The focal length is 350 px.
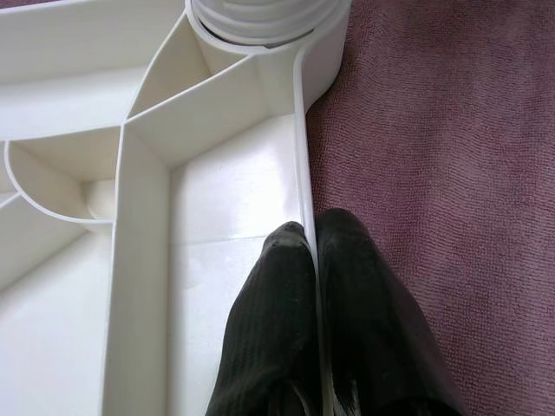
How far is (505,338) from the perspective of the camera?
9.5cm

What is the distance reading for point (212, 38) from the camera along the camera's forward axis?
0.371 feet

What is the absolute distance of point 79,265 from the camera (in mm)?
131

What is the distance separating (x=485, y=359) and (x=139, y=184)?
11.8 centimetres

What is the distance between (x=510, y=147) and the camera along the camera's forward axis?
0.113m

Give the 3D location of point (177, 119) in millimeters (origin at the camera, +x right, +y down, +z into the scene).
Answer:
(-36, -30, 119)

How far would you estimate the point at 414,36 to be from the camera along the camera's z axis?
0.435 feet

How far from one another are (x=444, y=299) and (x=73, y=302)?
12.7 centimetres

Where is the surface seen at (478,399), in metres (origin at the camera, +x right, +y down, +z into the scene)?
(0.052, 0.051, 0.092)

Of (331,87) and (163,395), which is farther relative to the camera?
(331,87)

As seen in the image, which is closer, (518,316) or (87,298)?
(518,316)

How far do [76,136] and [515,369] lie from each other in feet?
0.498

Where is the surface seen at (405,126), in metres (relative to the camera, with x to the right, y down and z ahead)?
(0.043, -0.028, 0.123)

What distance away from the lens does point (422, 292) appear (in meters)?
0.103

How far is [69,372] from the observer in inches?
4.68

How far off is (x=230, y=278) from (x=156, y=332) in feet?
0.095

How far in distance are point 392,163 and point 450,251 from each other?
34mm

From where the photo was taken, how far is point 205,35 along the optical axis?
0.374 ft

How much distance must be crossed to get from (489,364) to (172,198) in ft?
0.379

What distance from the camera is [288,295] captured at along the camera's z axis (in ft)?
0.208

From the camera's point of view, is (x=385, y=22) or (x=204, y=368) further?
(x=385, y=22)
